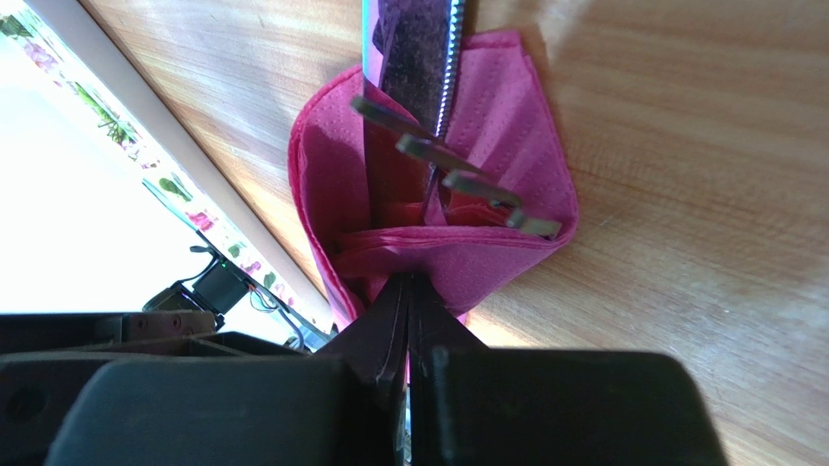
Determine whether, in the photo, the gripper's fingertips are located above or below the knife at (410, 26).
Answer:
In the photo, the gripper's fingertips are below the knife at (410, 26).
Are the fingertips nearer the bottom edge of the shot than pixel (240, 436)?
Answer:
No.
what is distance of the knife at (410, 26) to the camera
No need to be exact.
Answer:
Looks like 0.07m.
